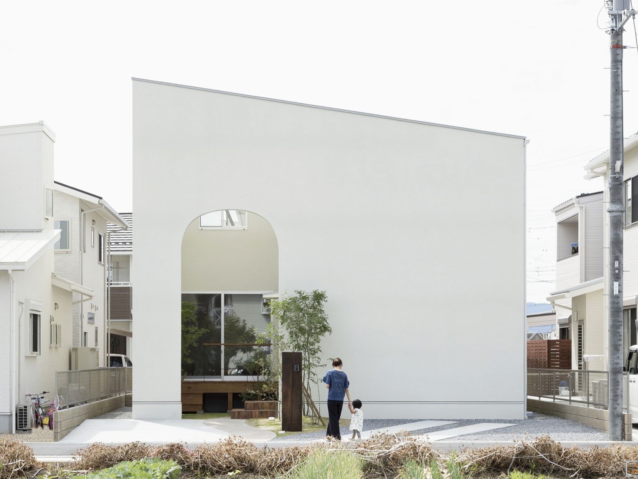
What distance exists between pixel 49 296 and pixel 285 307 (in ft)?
24.4

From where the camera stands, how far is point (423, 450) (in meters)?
9.16

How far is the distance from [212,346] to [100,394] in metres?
3.10

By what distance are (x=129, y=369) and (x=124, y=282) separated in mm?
13694

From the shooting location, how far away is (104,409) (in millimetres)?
20563

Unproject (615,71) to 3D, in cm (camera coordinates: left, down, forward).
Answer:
(-525, -297, 1408)

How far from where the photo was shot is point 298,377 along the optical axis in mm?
16814

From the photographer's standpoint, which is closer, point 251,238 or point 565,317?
point 251,238

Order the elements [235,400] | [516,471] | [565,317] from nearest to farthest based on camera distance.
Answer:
[516,471] < [235,400] < [565,317]

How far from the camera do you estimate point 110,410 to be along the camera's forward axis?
21.4m

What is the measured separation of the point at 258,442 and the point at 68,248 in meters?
16.0

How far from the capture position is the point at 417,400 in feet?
60.4

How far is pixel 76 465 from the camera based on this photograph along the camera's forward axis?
9227 millimetres

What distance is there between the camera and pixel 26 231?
19960mm

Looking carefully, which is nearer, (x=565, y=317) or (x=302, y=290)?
(x=302, y=290)

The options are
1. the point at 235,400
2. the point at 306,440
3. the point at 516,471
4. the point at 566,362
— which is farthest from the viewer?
the point at 566,362

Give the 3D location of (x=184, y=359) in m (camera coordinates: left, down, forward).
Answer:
(3.53, 3.15, 20.93)

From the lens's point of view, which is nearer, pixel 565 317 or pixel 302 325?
pixel 302 325

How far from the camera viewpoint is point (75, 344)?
88.4ft

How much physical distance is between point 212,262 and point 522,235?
8.49 metres

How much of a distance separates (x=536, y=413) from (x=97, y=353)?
1543cm

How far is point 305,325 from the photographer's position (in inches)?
698

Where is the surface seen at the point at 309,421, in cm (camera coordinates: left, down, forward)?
(21, 408, 1786)
